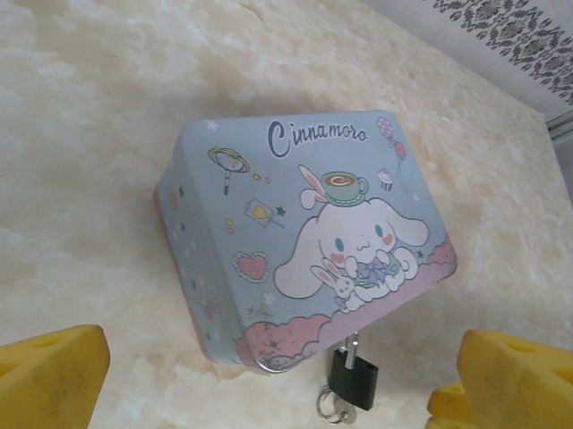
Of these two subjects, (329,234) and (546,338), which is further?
(546,338)

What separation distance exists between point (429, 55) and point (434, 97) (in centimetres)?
7.7

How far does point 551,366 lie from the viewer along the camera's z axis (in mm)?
70

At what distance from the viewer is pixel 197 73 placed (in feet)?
0.924

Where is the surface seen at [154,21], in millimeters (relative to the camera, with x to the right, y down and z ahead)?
(-100, -156, 277)

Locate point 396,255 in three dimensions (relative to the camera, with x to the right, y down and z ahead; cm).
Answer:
(7.2, 2.4, 22.0)

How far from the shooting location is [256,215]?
17.8 centimetres

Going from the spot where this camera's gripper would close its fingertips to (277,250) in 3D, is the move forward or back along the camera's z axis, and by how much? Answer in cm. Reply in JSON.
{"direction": "forward", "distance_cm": 8.4}

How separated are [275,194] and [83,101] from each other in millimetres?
147

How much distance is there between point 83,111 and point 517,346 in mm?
253

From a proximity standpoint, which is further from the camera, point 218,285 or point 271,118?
point 271,118

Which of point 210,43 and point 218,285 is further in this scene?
point 210,43

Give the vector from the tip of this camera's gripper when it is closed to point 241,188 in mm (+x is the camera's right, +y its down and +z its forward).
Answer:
(-21, -49, 85)

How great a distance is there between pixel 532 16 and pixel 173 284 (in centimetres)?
59.0

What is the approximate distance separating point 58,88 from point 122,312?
0.148 meters

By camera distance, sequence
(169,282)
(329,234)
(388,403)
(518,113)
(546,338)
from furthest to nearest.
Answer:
(518,113) → (546,338) → (388,403) → (169,282) → (329,234)

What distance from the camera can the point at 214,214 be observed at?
0.545 feet

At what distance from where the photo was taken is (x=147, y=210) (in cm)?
22.6

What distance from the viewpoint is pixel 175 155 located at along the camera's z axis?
0.601 feet

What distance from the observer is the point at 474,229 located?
41.1cm

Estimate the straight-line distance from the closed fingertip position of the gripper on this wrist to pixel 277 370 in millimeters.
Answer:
71

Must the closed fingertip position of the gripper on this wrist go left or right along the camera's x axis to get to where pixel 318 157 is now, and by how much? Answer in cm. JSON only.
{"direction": "right", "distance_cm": 2.2}

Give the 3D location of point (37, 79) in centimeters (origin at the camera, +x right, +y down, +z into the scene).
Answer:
(-15.2, -8.7, 21.8)

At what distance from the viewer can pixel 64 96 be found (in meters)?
0.223

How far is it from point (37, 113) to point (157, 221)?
0.096m

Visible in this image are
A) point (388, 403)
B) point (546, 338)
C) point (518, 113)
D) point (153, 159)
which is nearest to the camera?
point (153, 159)

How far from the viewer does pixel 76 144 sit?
217 millimetres
